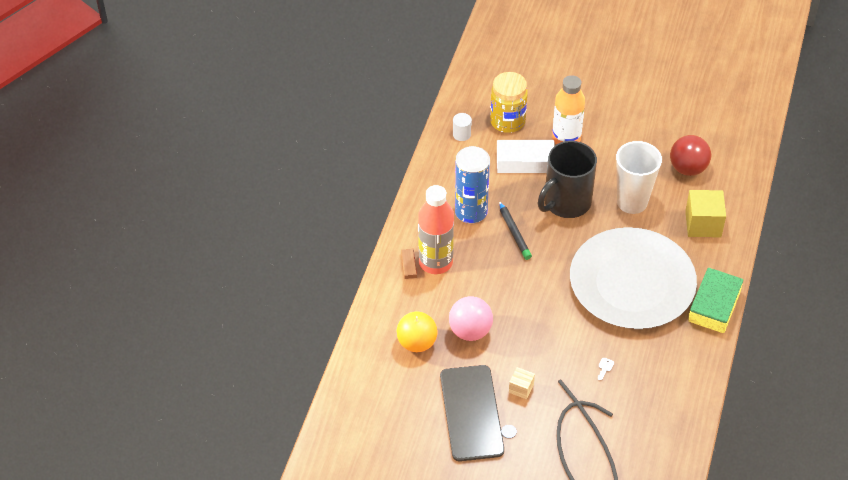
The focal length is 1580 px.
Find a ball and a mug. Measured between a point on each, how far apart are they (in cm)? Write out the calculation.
Ball: at (690, 155), depth ≈ 254.6 cm
Mug: at (569, 180), depth ≈ 246.8 cm
Offset in the image plane ≈ 20.7 cm
Depth offset = 254.6 - 246.8 = 7.8 cm
Distance = √(offset in the image plane² + depth offset²) = √(20.7² + 7.8²) = 22.1 cm
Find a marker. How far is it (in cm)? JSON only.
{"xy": [515, 232], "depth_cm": 250.6}
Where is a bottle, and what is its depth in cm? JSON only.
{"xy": [568, 111], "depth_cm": 256.5}
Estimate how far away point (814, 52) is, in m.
4.083
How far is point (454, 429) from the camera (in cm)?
228.6
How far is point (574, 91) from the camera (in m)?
2.542
